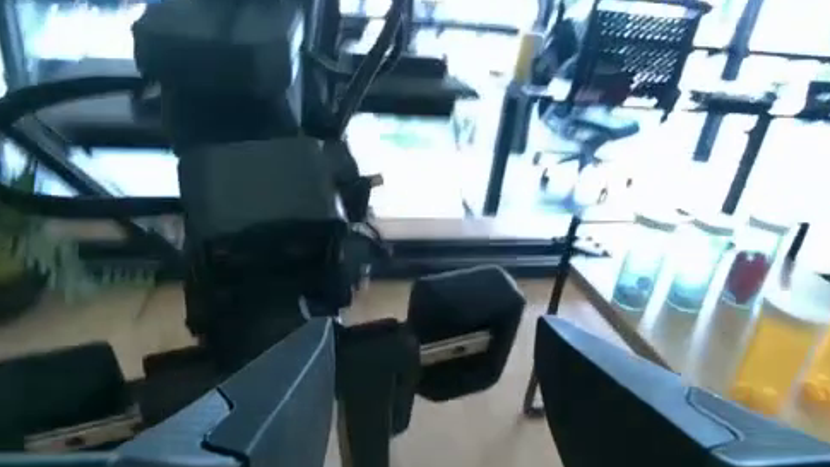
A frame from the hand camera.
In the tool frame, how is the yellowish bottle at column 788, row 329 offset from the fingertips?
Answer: 16.2cm right, 6.3cm down, 11.5cm forward
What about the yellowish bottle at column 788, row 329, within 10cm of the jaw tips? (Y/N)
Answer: N
